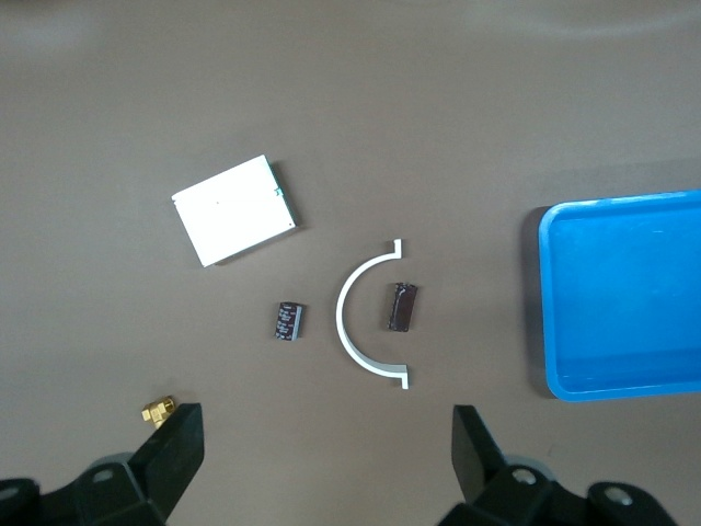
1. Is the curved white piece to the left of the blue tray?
Yes, the curved white piece is to the left of the blue tray.
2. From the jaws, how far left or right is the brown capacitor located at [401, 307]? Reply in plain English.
Probably 7.1 centimetres right.
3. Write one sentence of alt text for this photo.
A robot gripper hovers over a grey-brown surface holding a white box, a curved white piece, two small dark cylindrical parts, a brass-coloured fitting and a blue tray.
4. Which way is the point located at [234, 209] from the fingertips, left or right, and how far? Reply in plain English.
Roughly 14.0 centimetres left for the point located at [234, 209].
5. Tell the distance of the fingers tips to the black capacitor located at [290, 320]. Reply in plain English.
40.0 centimetres away.
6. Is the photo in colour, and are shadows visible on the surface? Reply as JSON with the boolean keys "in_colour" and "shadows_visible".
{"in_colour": true, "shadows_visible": true}
